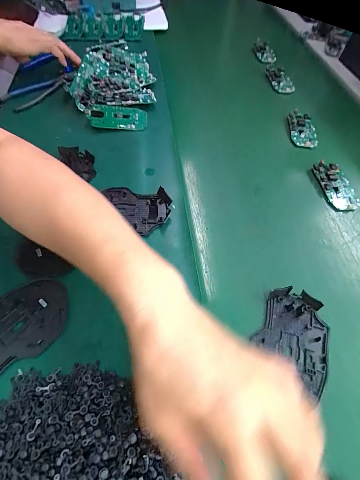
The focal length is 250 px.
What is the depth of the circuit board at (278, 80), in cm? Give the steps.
Edge pixels: (269, 66), (284, 94)
True span ≈ 7.0 cm
Apparent span = √((284 - 269)² + (94 - 66)²) = 32 px
Depth = focal length · true span / apparent span = 250 · 7.0 / 32 = 54.7 cm
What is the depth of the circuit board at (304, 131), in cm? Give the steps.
Edge pixels: (296, 110), (304, 148)
True span ≈ 6.8 cm
Apparent span = √((304 - 296)² + (148 - 110)²) = 39 px
Depth = focal length · true span / apparent span = 250 · 6.8 / 39 = 43.6 cm
